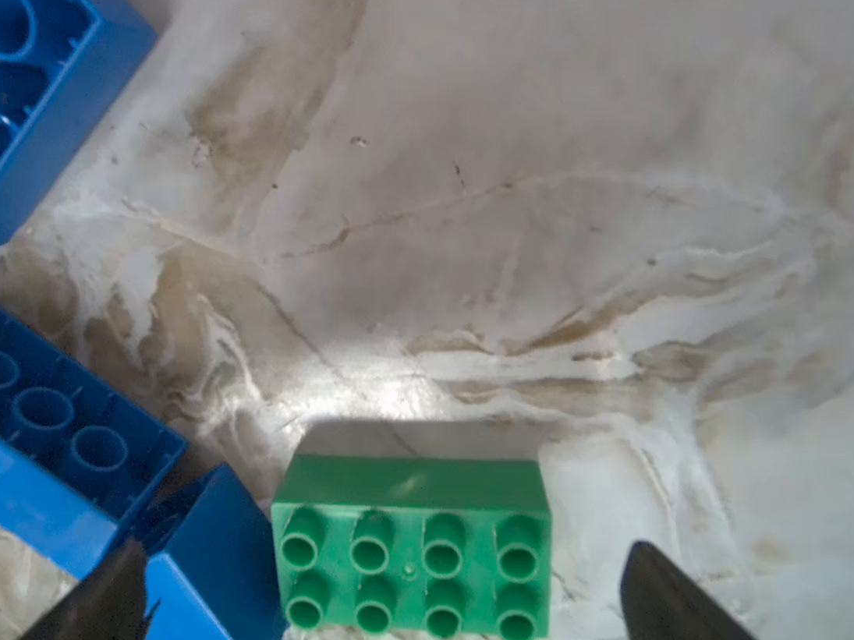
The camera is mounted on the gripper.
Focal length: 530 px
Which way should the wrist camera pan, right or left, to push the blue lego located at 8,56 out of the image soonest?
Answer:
right
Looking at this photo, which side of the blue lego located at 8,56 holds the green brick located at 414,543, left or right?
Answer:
right
